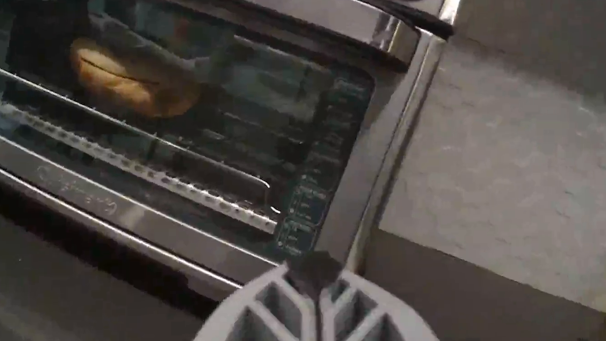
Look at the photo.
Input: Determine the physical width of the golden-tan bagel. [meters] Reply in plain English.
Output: Around 0.036 meters across.
